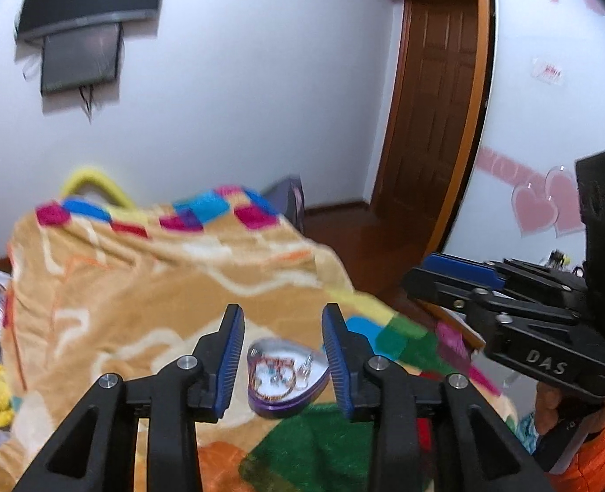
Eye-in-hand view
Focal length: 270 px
<question>How far away from the viewer does point (310, 182) sit in centimeters? Reply in plain English.</question>
<answer>I'd say 187 cm.</answer>
<question>From where this photo was taken, how far away is point (303, 122) in centimeters? Reply in plain English.</question>
<answer>That's 158 cm.</answer>
<question>By how much does the camera's distance to point (376, 68) exceed its distance to the heart-shaped tin @ (286, 376) in centimeters? Reply in plain English.</question>
<answer>138 cm behind.</answer>
<question>Tell me whether point (456, 136) is closer to the camera than point (189, 30). Reply YES or NO.</question>
<answer>NO.</answer>
